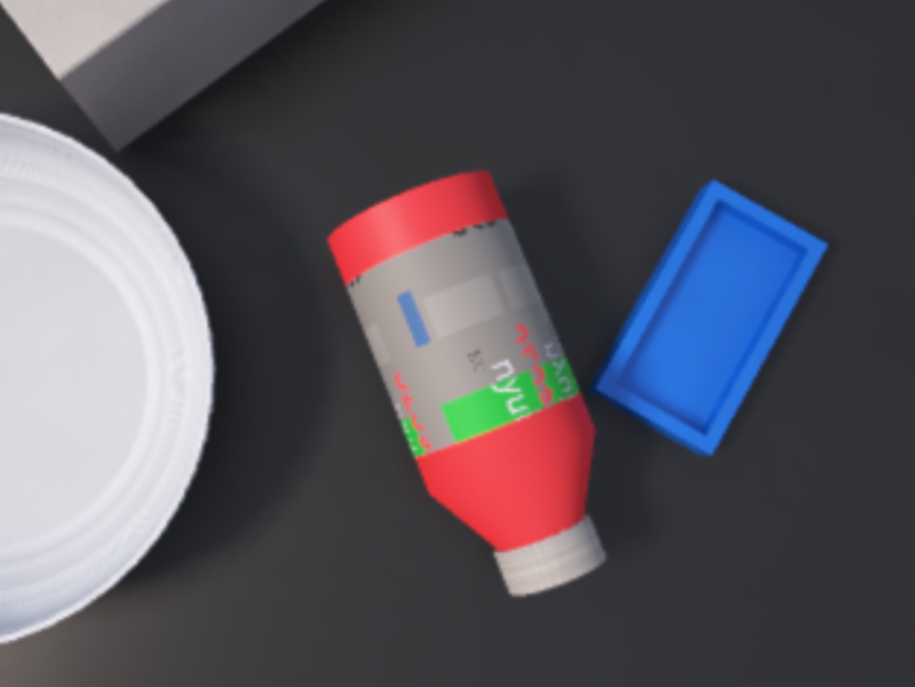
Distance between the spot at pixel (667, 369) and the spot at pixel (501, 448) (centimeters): 8.0
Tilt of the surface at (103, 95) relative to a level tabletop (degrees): 90
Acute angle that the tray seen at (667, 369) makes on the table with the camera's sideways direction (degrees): 60
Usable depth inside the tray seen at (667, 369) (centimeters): 0.8
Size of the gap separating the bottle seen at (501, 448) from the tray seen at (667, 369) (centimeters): 1.1
